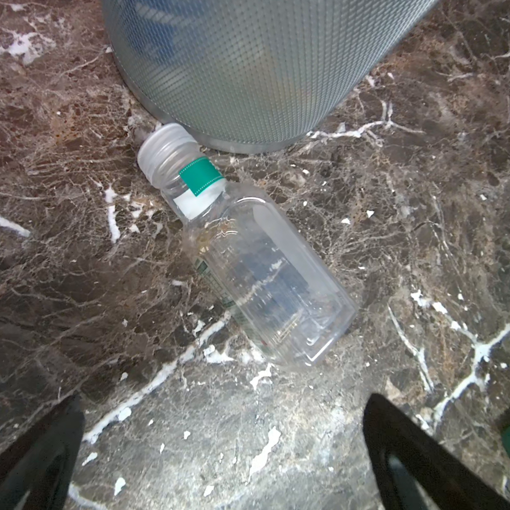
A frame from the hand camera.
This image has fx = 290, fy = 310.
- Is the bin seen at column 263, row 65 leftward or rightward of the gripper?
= right
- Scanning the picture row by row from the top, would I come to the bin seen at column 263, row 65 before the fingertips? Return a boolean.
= true
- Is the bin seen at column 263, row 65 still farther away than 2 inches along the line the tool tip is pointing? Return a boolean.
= true
